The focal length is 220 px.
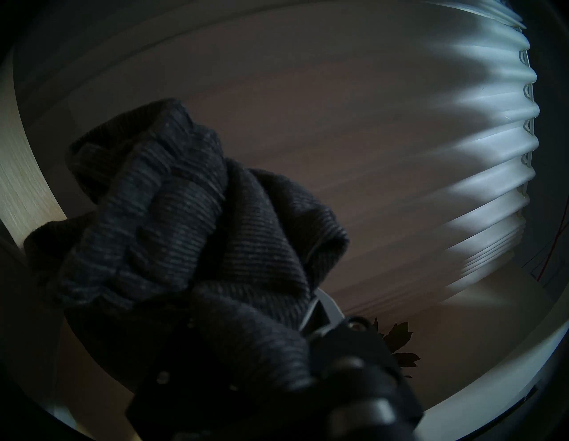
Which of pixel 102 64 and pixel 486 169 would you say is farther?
pixel 486 169

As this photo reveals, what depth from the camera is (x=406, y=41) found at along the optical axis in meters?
0.650

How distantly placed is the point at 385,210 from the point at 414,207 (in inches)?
6.73

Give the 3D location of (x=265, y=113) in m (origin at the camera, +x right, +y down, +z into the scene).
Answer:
(-0.045, -0.344, 0.690)

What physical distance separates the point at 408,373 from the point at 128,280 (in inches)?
67.08

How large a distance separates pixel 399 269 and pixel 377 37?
1.100 m

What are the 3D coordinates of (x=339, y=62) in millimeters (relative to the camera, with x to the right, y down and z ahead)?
(198, -516, 656)

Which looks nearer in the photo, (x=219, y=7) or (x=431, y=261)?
(x=219, y=7)

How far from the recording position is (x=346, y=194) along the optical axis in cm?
88.5

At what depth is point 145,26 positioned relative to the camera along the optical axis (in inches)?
19.33

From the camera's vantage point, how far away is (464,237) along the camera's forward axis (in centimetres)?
118.6

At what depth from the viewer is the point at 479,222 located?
1.167m

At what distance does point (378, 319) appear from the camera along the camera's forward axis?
4.432ft

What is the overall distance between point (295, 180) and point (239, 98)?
1.113 ft

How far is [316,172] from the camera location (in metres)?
0.818

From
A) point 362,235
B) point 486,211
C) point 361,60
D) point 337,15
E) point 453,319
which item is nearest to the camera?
point 337,15

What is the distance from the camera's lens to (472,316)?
4.309ft
